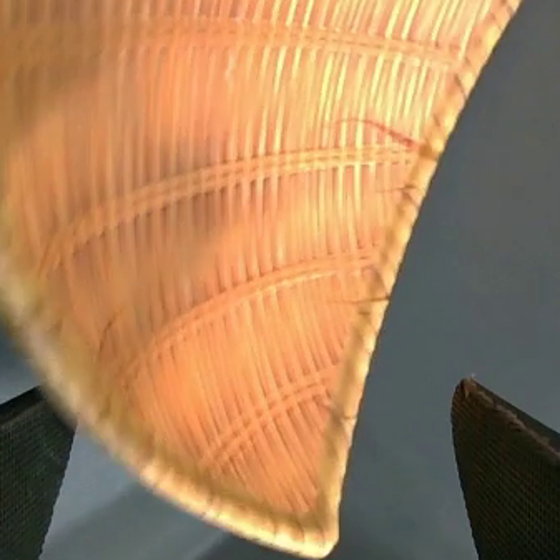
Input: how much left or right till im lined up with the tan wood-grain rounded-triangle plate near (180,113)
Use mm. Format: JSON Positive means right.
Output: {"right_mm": -19}
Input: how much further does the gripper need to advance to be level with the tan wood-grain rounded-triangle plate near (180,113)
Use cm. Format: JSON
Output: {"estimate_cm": 5.0}
